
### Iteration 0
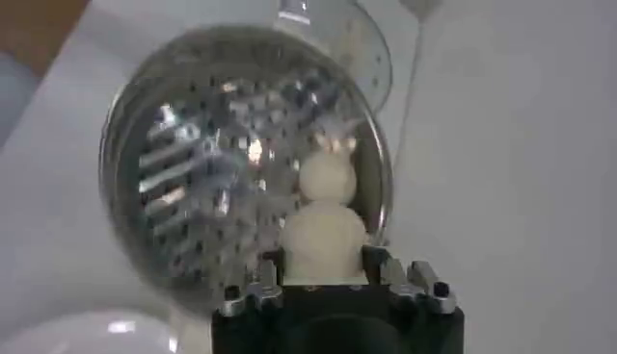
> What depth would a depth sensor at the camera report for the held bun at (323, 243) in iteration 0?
19.2 cm
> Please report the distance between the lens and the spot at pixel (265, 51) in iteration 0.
34.6 cm

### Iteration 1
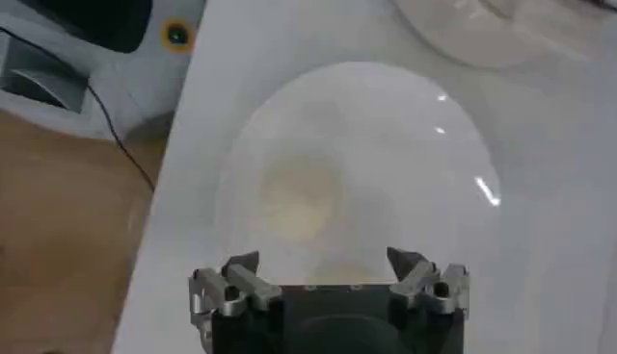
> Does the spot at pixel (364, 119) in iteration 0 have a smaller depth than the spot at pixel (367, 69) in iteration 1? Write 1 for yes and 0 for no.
0
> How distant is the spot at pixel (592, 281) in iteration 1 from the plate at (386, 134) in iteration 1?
35.1 cm

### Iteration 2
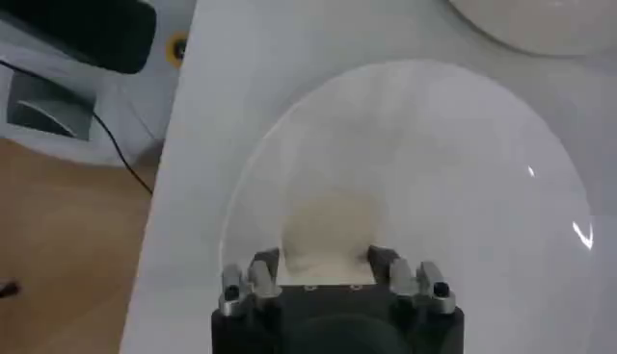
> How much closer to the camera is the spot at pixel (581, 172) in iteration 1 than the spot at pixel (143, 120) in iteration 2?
30.2 cm
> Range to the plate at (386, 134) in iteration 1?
33.9 cm
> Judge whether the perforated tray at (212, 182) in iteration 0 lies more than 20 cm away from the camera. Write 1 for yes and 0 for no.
1
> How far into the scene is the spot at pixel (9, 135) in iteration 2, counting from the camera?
68.9 cm
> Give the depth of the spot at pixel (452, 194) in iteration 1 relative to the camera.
35.9 cm
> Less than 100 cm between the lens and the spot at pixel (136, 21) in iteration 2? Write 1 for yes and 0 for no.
1
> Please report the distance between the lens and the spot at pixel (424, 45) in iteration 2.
27.3 cm
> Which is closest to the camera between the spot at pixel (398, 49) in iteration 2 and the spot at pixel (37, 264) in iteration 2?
the spot at pixel (398, 49) in iteration 2
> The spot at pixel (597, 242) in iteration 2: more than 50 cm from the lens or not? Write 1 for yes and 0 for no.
0
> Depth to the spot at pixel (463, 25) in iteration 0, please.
64.6 cm
